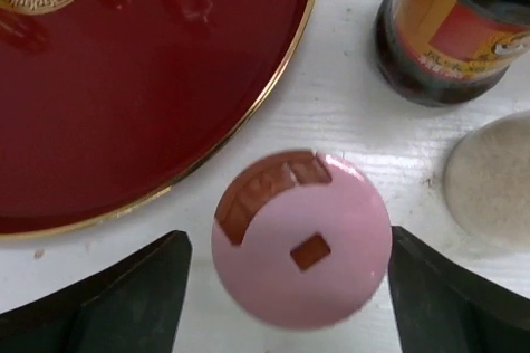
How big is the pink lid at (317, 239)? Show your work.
Actual size ≈ 4.6 cm
Opposite edges: (212, 239), (391, 239)
Size in pixels = 391 − 212 = 179 px
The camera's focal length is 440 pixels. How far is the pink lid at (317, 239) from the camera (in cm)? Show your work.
Distance = focal length × actual size ÷ size in pixels = 440 × 4.6 ÷ 179 = 11.3 cm
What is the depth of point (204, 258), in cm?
21.7
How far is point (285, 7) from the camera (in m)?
0.22
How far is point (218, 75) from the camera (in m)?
0.22
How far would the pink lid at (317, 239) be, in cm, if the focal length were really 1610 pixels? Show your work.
Distance = focal length × actual size ÷ size in pixels = 1610 × 4.6 ÷ 179 = 41.4 cm
